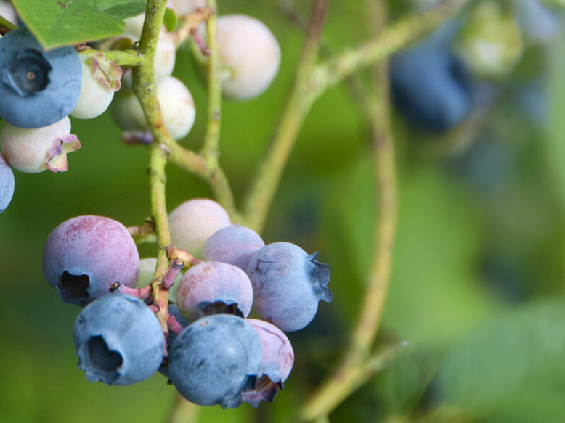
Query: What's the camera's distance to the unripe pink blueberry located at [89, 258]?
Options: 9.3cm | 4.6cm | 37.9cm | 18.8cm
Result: 18.8cm
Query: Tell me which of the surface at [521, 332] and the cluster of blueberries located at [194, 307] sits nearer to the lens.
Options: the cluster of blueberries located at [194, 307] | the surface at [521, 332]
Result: the cluster of blueberries located at [194, 307]
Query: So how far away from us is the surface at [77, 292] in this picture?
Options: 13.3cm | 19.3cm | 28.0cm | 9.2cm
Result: 19.3cm
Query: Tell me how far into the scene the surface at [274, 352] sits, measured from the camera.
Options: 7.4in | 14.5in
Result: 7.4in
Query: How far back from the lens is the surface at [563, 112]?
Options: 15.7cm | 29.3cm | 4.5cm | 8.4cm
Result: 29.3cm
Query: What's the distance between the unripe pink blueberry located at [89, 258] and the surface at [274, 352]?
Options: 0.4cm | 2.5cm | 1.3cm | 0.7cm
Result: 2.5cm
